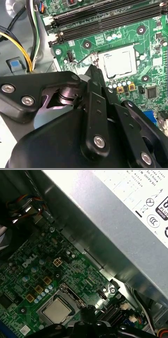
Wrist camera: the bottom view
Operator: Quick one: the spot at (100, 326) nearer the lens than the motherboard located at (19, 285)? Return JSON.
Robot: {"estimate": true}
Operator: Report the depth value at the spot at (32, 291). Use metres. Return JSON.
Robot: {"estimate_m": 0.207}
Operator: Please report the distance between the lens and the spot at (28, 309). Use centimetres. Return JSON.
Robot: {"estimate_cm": 20.7}
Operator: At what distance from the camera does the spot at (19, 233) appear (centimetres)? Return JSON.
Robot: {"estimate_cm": 13.8}
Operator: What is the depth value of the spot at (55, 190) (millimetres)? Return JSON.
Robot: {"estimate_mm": 80}
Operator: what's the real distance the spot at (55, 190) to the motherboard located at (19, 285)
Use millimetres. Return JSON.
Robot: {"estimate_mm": 173}
